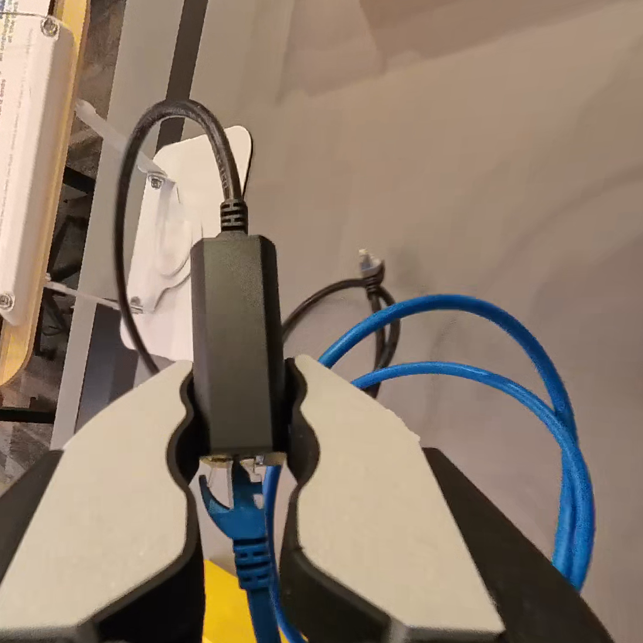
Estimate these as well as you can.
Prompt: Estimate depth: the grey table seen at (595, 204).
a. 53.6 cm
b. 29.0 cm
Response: b. 29.0 cm

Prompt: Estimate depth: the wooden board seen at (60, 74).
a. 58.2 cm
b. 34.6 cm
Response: b. 34.6 cm

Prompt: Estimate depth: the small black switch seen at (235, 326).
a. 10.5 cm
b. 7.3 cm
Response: a. 10.5 cm

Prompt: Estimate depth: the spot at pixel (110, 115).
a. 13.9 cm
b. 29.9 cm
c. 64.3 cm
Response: c. 64.3 cm

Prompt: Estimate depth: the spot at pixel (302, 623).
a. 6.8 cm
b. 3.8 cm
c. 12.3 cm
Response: a. 6.8 cm

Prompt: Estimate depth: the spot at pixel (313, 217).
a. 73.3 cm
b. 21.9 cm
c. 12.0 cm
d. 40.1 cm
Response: d. 40.1 cm

